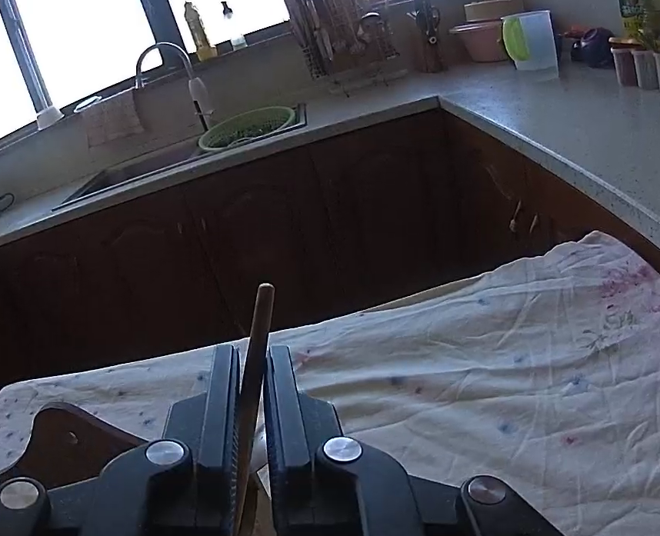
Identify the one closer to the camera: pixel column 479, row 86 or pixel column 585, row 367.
Pixel column 585, row 367, it seems.
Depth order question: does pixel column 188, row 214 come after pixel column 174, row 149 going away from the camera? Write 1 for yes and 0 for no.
0
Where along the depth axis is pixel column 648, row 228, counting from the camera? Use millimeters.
Roughly 398 mm from the viewpoint.
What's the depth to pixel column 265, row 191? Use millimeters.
About 1200 mm from the camera.
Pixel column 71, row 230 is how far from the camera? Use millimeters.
It's 1208 mm away.
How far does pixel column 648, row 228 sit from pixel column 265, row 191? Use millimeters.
About 953 mm.
